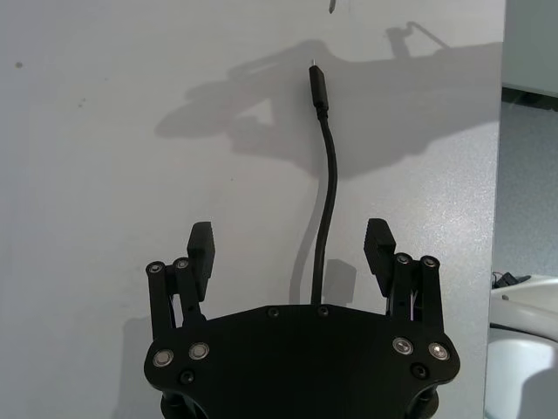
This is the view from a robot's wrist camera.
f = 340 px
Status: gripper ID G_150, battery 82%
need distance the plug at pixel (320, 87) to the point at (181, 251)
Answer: 137 mm.
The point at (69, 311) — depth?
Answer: 194 mm.
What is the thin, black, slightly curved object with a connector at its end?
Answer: a cable
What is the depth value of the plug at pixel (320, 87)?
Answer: 226 mm.
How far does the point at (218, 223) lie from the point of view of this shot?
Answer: 206 mm.
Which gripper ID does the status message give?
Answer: G_150
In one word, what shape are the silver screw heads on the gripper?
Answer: round
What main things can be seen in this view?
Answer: gripper, cable, table, shadows, floor
